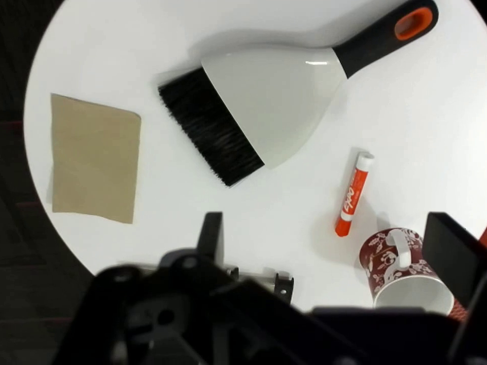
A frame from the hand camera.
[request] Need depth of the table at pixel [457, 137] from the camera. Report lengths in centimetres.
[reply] 43.3 centimetres
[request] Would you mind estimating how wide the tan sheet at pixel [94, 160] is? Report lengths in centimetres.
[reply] 10.8 centimetres
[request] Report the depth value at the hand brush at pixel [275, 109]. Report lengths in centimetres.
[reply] 39.5 centimetres
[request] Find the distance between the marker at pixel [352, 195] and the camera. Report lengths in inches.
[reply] 18.0 inches
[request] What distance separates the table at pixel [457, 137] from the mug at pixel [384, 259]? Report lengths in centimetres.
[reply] 16.7 centimetres
